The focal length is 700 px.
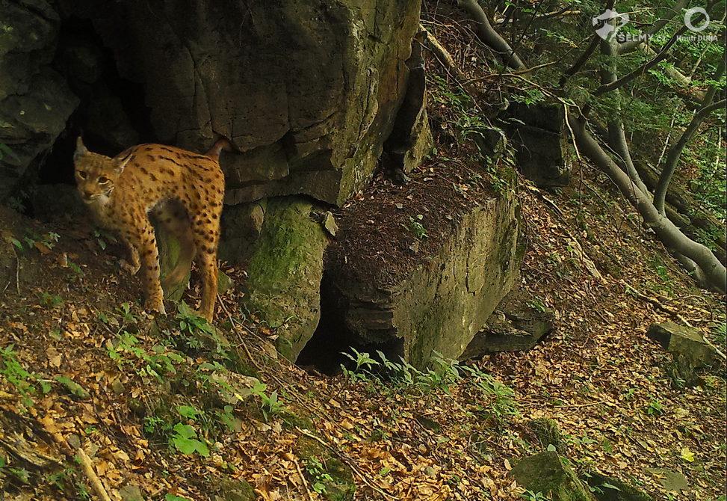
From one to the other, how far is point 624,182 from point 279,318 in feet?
29.2

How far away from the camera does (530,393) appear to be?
350 inches

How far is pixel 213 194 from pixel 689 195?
42.9ft

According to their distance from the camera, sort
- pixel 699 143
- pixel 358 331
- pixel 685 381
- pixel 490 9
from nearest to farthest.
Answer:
pixel 358 331 → pixel 685 381 → pixel 490 9 → pixel 699 143

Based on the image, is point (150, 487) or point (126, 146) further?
point (126, 146)

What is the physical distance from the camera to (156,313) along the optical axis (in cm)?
575

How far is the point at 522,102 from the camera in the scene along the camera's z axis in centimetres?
1080

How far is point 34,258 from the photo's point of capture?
527cm

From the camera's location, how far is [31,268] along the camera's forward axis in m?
5.19

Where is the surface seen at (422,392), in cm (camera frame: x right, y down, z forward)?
(61, 147, 724)

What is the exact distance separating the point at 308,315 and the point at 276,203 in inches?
50.5

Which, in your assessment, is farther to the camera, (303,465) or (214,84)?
(214,84)

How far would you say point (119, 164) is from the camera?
5.45 metres

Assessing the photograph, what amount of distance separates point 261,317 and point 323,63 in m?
2.50

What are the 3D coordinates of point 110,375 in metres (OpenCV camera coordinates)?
(-1.75, 0.87, 4.84)

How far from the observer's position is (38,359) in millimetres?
4613

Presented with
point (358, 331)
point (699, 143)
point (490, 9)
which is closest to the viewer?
point (358, 331)

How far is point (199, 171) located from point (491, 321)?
16.5 feet

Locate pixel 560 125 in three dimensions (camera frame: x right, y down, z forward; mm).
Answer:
(3087, -1966, 10984)

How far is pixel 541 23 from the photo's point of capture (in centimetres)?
1262

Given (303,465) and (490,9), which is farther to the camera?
(490,9)

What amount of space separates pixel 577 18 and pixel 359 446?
986cm

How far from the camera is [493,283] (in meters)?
9.59
